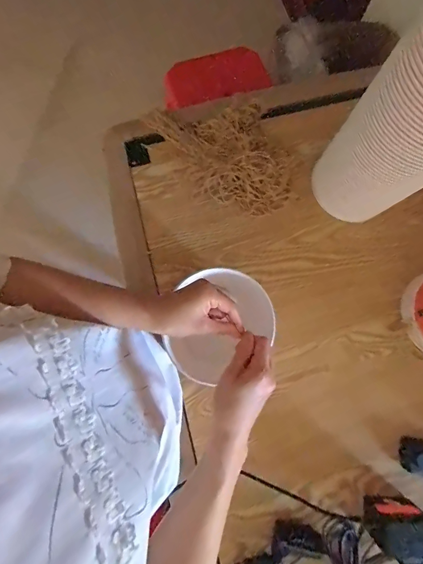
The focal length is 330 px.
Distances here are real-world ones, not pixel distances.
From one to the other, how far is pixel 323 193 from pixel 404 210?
7.19 inches

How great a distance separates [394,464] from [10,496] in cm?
60.4

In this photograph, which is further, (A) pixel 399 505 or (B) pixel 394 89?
(A) pixel 399 505

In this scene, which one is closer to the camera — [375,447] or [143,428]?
[143,428]

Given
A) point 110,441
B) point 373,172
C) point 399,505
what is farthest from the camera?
point 399,505

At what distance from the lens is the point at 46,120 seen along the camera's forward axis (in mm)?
645

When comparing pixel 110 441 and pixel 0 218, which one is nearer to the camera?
pixel 110 441

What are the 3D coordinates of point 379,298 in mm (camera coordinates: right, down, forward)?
(328, 26, 636)

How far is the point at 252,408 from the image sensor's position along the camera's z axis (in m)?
0.409

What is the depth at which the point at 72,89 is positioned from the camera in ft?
1.998

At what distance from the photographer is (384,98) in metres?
0.402

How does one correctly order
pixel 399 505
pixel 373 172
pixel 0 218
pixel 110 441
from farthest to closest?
pixel 0 218 → pixel 399 505 → pixel 373 172 → pixel 110 441

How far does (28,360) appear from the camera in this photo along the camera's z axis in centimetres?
29.4

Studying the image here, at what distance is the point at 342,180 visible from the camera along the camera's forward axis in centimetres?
58.1

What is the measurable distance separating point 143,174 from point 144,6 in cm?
29.9

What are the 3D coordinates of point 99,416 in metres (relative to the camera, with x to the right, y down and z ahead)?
(-0.098, 0.115, 0.334)

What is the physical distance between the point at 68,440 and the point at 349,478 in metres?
0.513

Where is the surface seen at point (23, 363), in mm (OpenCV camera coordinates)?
(-145, 58, 289)

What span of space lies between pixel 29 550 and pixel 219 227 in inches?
20.13

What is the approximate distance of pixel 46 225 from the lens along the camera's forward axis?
2.513 feet

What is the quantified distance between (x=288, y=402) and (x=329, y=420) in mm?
78

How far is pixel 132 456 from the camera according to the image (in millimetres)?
353

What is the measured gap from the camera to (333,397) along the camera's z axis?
0.631 metres
